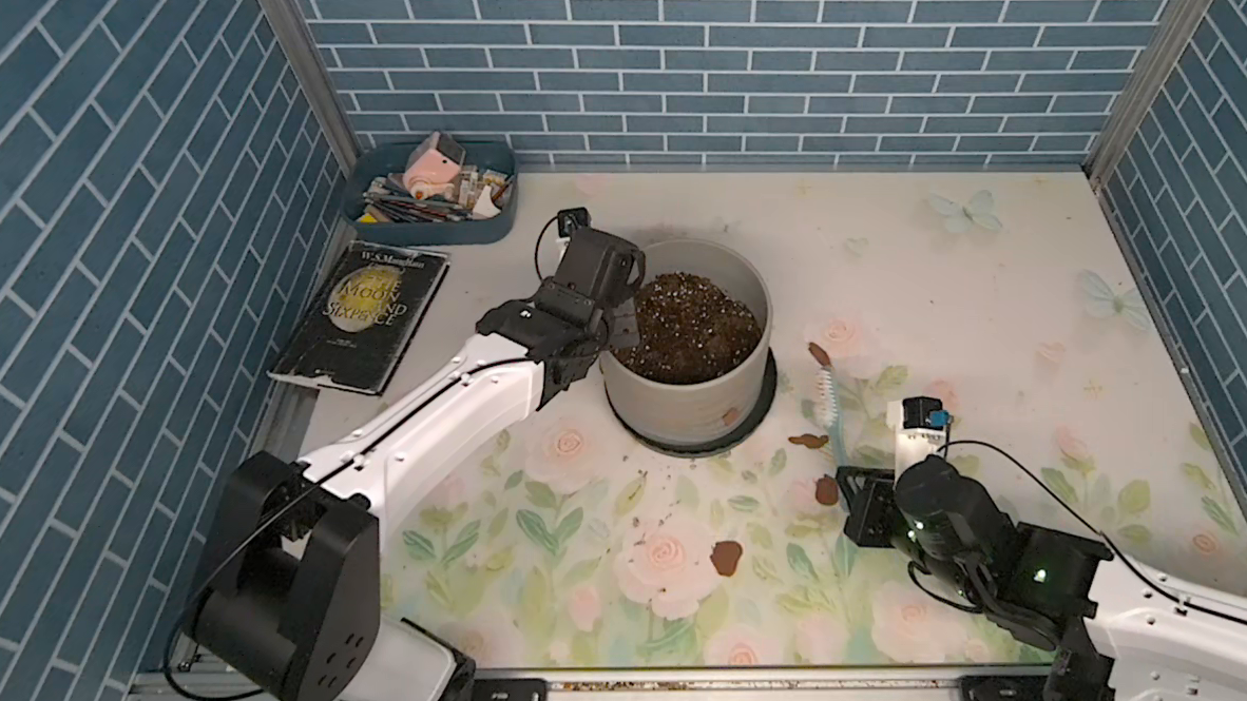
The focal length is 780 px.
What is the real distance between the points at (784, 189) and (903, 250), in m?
0.21
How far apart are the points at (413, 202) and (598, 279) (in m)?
0.58
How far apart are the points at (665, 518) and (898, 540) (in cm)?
28.3
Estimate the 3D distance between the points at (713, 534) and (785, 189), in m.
0.55
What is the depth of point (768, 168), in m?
1.28
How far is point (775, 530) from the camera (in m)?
0.88
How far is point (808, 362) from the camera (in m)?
1.01
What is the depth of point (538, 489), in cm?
90.5
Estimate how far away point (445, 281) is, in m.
1.09
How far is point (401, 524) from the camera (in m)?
0.49
